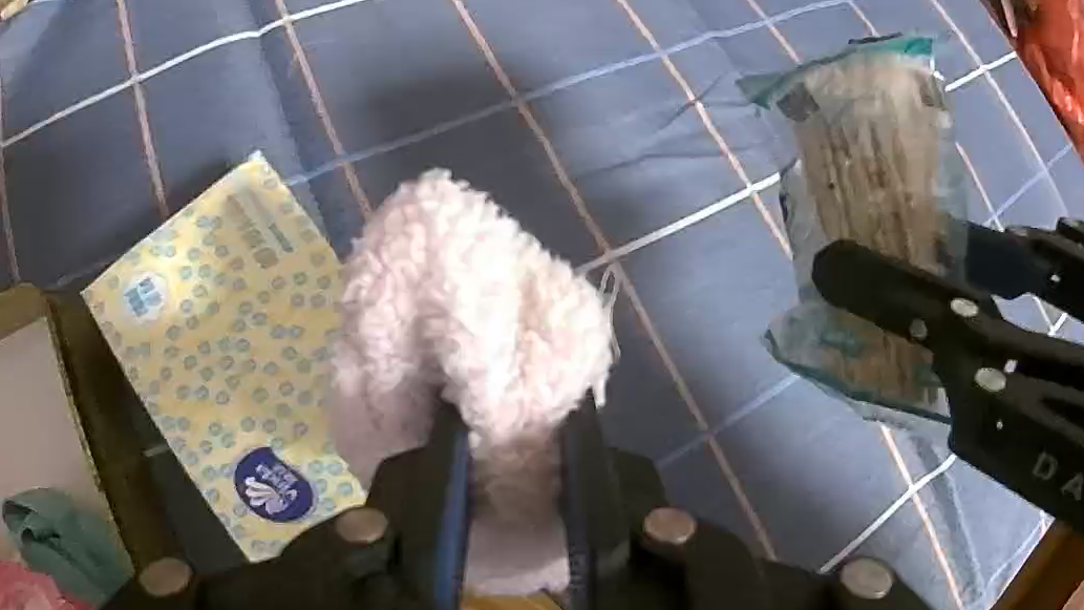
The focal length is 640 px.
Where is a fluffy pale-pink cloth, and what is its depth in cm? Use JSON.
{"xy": [457, 308], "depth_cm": 11.1}
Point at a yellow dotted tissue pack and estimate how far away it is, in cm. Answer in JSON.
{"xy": [217, 317], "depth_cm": 20.0}
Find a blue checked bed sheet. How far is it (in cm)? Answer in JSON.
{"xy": [544, 18], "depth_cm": 33.3}
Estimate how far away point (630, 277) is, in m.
0.287
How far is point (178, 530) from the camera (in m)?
0.217
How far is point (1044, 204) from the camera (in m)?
0.352
